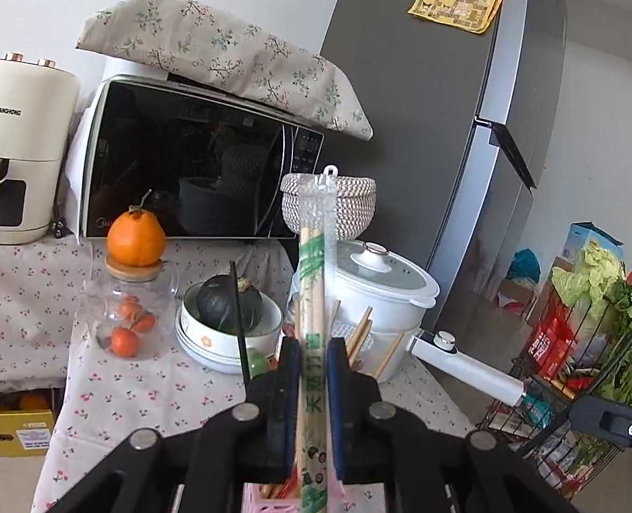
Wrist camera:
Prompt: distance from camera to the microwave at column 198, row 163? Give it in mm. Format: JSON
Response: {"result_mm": 513}

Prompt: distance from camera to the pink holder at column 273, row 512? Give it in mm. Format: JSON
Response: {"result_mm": 194}

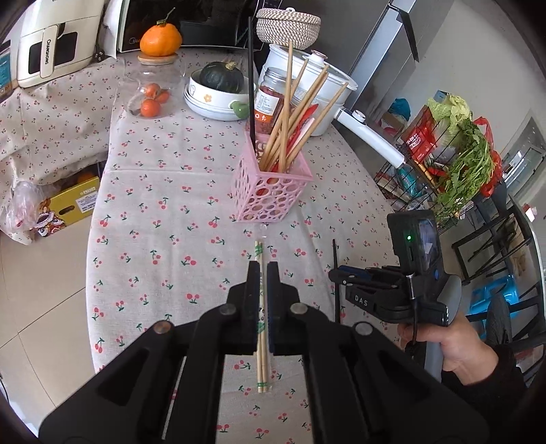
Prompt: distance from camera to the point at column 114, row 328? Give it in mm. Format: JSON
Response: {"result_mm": 151}

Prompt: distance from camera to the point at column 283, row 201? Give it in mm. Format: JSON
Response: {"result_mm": 266}

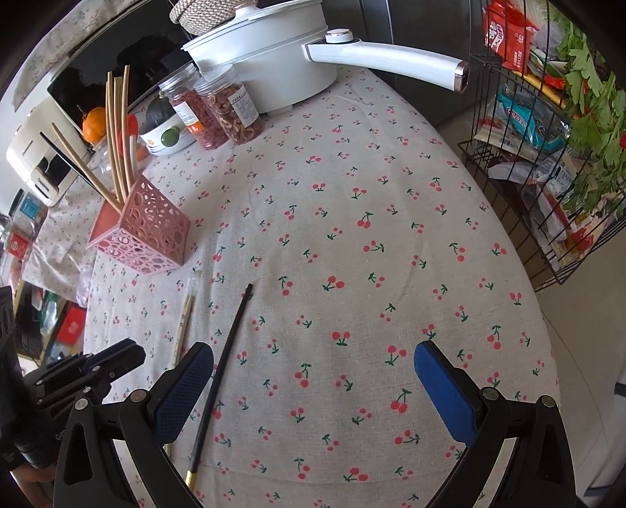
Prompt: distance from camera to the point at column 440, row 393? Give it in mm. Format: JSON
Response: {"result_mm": 79}

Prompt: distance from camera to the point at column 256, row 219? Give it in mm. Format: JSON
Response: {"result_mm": 243}

